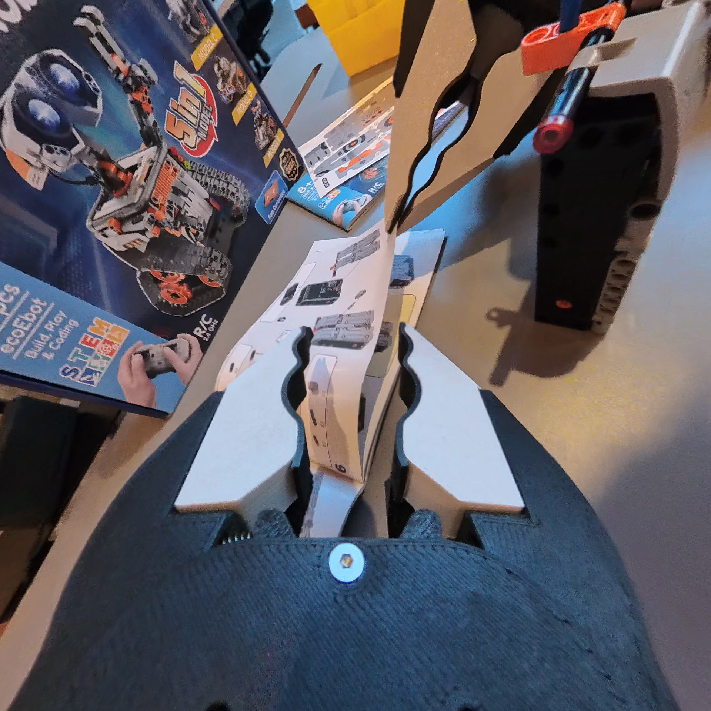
From the camera, how far is the orange plastic beam at (x=558, y=50)? Round it.
Answer: 8 centimeters
Check: the red round cap at (x=552, y=134) nearer than 3.9 centimeters to camera? Yes or no?
Answer: No
When you look at this photo, can you tell me which of the two, the yellow bin at (x=361, y=34) or the blue cover at (x=332, y=210), is positioned farther away from the camera that took it?
Answer: The yellow bin
